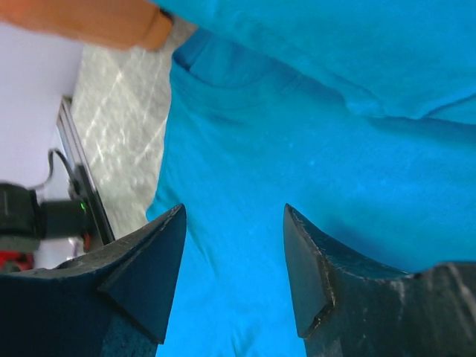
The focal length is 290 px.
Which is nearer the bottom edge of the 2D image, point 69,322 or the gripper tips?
point 69,322

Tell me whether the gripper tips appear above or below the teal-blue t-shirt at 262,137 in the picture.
below

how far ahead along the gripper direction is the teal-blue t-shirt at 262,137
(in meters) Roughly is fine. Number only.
0.07

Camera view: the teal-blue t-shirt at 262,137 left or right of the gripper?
right

